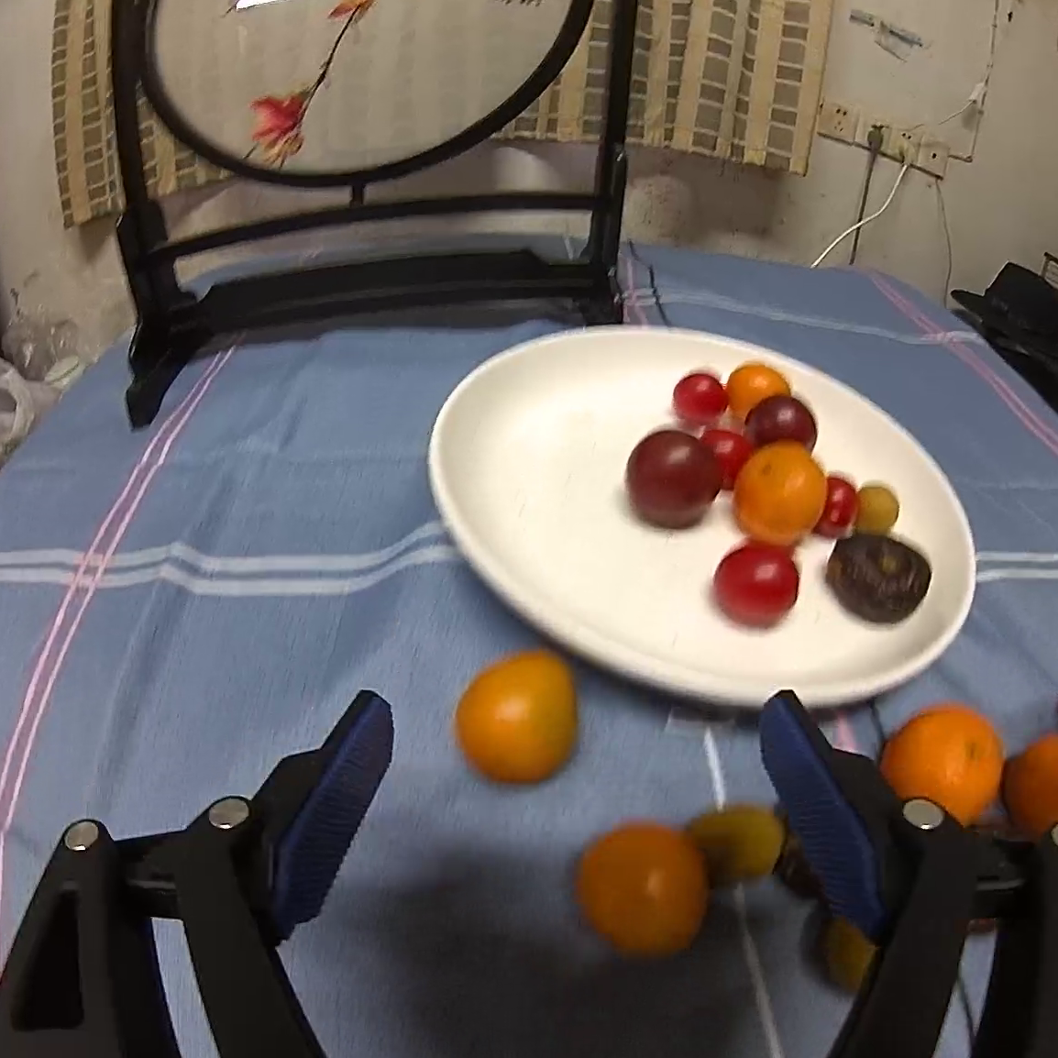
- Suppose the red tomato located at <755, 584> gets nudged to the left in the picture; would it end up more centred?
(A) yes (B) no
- A
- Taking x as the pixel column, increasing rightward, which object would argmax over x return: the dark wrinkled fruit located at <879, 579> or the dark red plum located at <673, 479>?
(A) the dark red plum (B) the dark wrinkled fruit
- B
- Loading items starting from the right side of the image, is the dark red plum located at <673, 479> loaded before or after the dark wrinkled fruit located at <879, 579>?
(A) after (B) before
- A
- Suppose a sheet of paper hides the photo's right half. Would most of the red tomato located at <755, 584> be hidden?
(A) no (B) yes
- B
